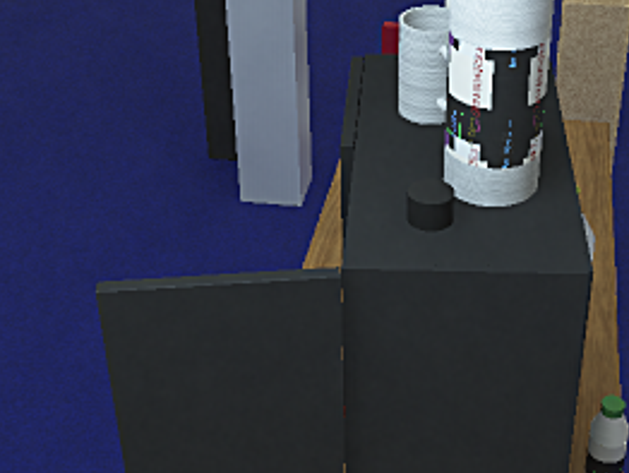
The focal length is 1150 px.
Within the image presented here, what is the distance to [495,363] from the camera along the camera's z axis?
1.01 metres

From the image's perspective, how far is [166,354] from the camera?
0.99 m

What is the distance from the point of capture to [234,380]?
39.84 inches

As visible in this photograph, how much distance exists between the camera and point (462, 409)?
40.99 inches

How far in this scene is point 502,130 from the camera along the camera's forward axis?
99.0 centimetres

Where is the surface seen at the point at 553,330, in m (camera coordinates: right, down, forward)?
(0.205, 0.081, 0.982)

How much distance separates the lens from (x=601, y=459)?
149.2 cm

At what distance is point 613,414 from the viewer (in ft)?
4.78

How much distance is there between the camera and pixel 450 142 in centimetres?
103.0

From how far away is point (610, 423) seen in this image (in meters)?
1.46
